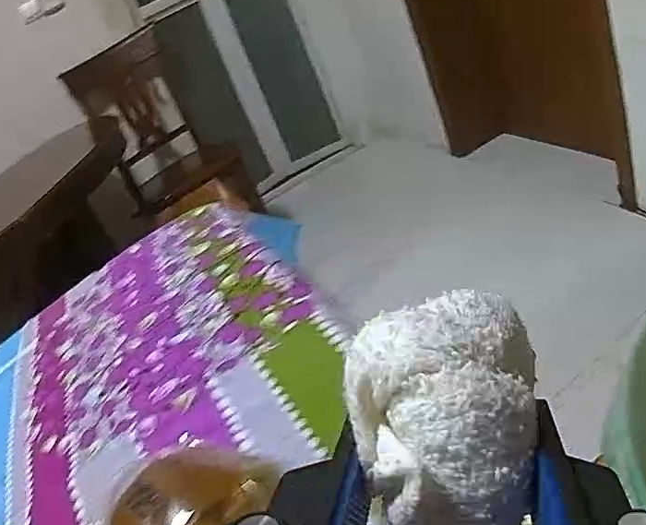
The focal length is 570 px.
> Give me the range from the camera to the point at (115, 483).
0.313 m
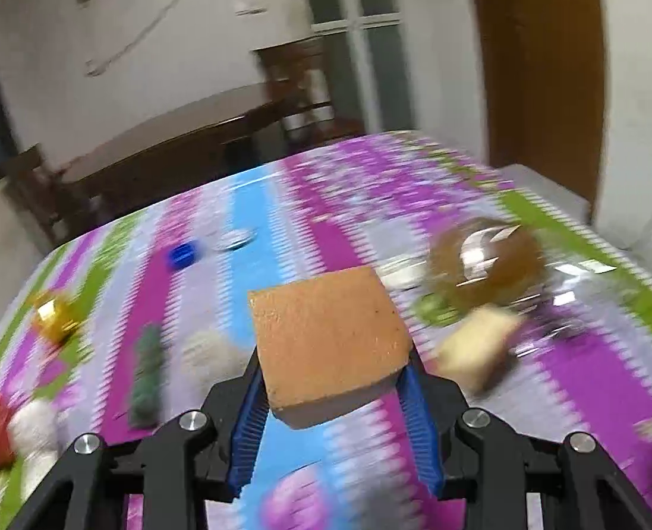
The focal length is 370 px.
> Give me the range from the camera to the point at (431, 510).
0.145 m
